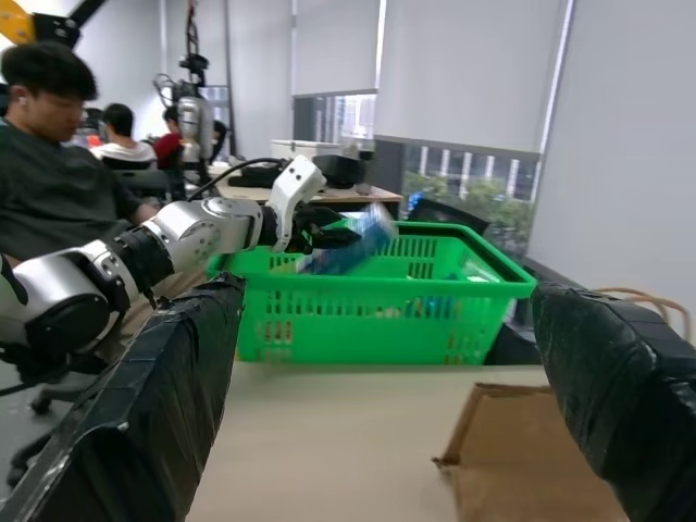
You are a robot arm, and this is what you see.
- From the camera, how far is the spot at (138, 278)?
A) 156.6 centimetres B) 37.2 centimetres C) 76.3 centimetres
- B)
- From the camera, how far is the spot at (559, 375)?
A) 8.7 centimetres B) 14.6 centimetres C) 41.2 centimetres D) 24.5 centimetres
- A)
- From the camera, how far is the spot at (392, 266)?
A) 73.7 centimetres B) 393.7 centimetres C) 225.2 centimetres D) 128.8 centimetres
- A)
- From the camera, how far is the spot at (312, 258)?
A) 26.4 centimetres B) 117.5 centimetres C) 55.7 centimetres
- C)
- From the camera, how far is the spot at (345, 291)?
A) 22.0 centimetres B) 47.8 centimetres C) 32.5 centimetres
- B)
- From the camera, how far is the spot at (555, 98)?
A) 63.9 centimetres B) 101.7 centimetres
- B)
